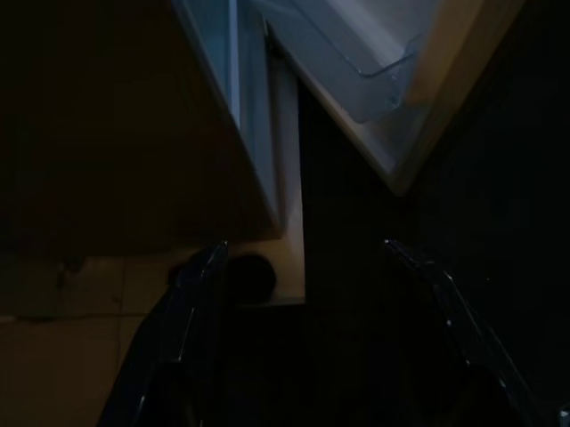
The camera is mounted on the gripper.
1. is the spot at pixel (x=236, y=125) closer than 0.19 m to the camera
No
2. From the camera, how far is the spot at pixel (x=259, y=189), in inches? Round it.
Estimated at 17 in.
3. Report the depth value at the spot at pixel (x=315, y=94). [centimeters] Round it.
67 cm from the camera.
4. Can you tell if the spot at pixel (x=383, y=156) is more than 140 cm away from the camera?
No
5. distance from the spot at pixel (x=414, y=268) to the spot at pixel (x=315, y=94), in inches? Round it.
It comes to 25 in.
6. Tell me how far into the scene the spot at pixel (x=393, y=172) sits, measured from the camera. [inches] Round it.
It's roughly 21 in from the lens.
